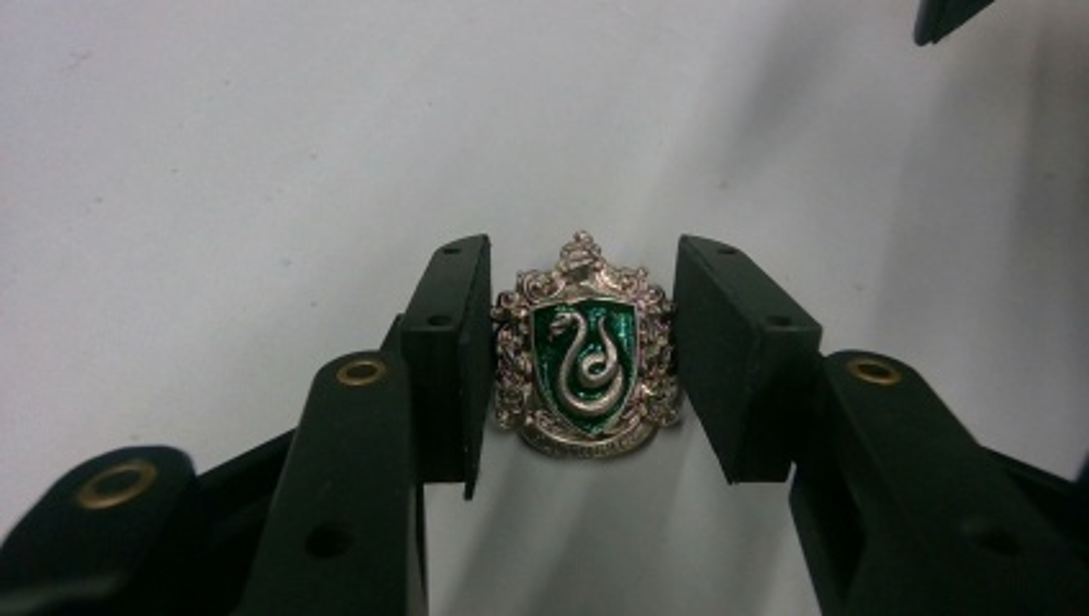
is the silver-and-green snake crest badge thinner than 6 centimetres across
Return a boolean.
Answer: True
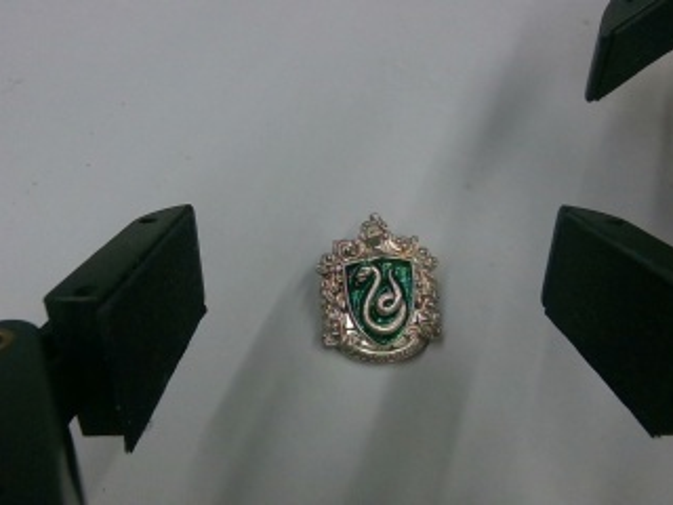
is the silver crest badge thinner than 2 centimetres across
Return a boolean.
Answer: False
